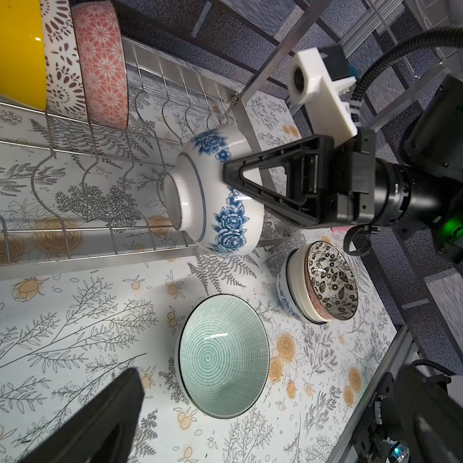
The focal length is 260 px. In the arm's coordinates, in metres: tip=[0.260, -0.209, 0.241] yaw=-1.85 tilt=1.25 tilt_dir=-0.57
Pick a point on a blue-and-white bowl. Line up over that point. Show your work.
Blue-and-white bowl: at (213, 200)
Where the gripper would land: (101, 420)
Offset right in the picture ≈ -0.004 m
Offset up in the picture ≈ 0.124 m
Picture right, in the arm's axes = (cos(yaw), sin(yaw)) = (cos(-1.85), sin(-1.85)) = (-0.276, -0.961)
Picture up, in the arm's axes = (-sin(yaw), cos(yaw)) = (0.961, -0.276)
Move = offset right * picture right + offset up * picture up = -0.004 * (-0.276, -0.961) + 0.124 * (0.961, -0.276) = (0.120, -0.030) m
Goal = tip + move = (0.260, -0.209) + (0.120, -0.030) = (0.380, -0.239) m
Length of the move = sqrt(0.120^2 + (-0.030)^2) = 0.124 m
Already lined up (within 0.02 m)? 0.124 >= 0.02, so no
